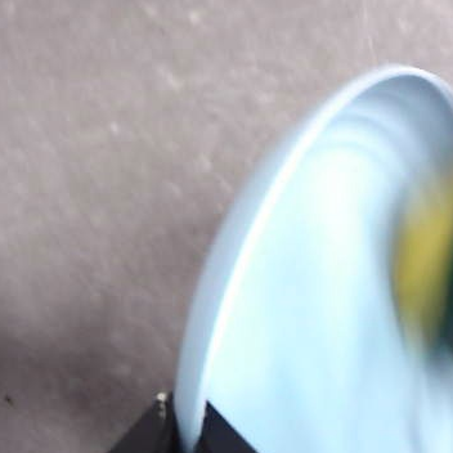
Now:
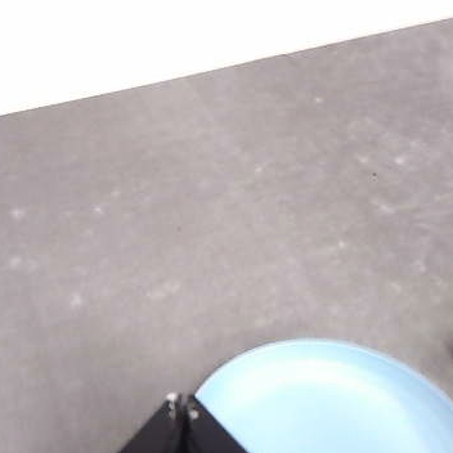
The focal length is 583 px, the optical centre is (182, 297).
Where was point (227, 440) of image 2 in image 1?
on the gripper
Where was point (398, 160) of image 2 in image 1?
[192, 15]
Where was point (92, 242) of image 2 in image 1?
out of view
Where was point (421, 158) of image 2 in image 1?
[219, 17]
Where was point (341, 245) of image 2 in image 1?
[113, 128]
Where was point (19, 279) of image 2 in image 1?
out of view
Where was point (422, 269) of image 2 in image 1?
[207, 167]
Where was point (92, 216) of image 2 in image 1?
out of view
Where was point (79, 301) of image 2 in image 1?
out of view
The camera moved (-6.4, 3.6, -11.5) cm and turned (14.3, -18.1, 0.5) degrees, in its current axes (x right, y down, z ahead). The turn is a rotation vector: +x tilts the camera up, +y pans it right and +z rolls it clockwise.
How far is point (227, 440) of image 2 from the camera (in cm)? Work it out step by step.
Match in image 1: it moves with the camera, so can't triangulate
Depth ≈ 10.7 cm
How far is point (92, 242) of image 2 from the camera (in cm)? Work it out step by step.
Match in image 1: out of view, so can't triangulate
Depth ≈ 57.4 cm
